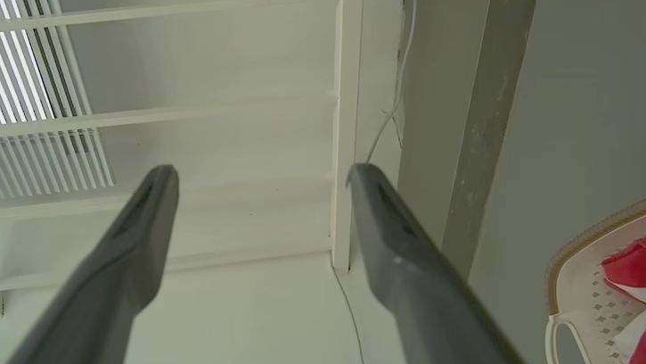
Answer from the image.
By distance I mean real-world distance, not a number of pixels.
distance from the point at (x=587, y=171) to the point at (x=315, y=44): 613 millimeters
the point at (x=259, y=323) / the point at (x=616, y=10) distance: 893 millimeters
estimated depth of the point at (x=450, y=310): 77 millimeters
the point at (x=201, y=335) distance from lens: 1032 millimeters
the point at (x=587, y=171) or the point at (x=462, y=70) nearer camera: the point at (x=587, y=171)
the point at (x=259, y=323) distance from viewpoint: 1062 millimeters
more distant: the point at (x=616, y=10) or the point at (x=315, y=44): the point at (x=315, y=44)
